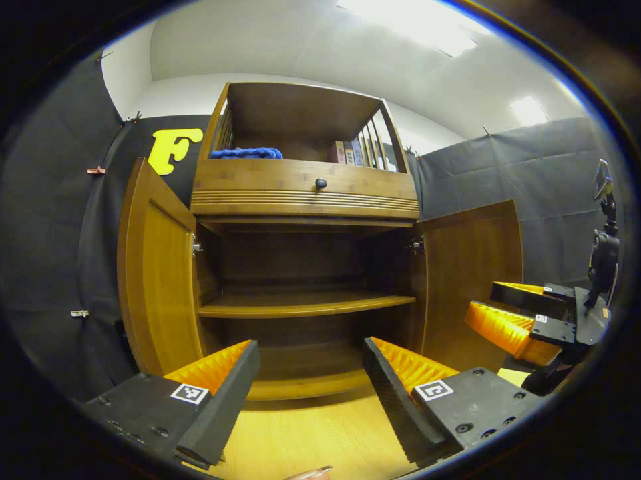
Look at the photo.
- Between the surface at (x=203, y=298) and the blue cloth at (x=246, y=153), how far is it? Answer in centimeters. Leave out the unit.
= 42.0
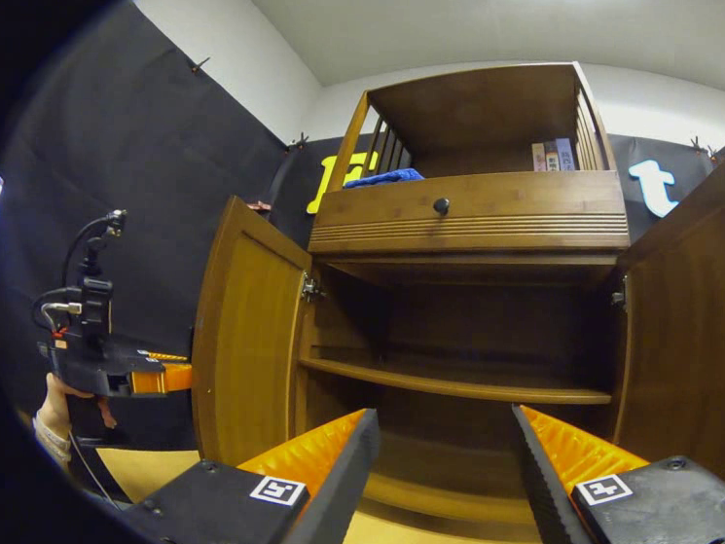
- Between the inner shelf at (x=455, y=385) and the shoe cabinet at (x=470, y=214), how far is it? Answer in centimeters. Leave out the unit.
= 32.0
